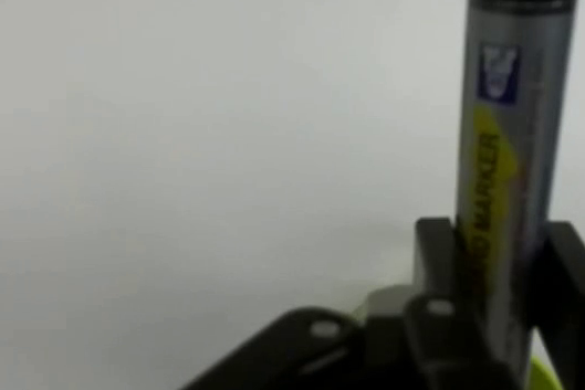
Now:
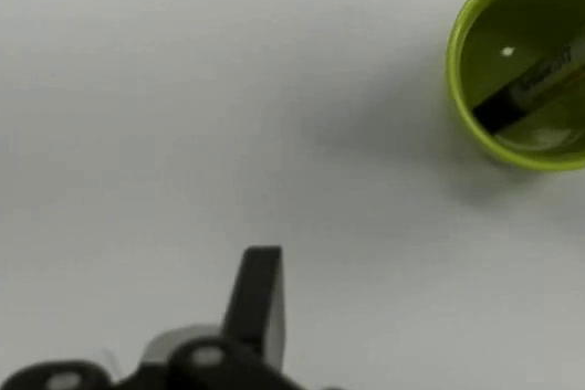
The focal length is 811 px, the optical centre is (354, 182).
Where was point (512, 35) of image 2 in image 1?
hidden
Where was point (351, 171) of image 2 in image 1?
out of view
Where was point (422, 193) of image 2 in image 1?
out of view
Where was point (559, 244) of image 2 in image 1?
out of view
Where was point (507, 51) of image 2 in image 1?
hidden
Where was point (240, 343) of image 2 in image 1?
on the gripper
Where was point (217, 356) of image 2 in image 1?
on the gripper
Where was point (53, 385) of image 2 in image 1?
on the gripper
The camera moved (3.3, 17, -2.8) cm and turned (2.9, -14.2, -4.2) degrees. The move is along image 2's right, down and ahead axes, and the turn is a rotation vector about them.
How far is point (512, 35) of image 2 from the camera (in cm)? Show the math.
Same point in image 1: hidden, so can't triangulate
Depth: about 40.1 cm
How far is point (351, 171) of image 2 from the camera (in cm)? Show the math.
Same point in image 1: out of view, so can't triangulate
Depth: about 42.0 cm
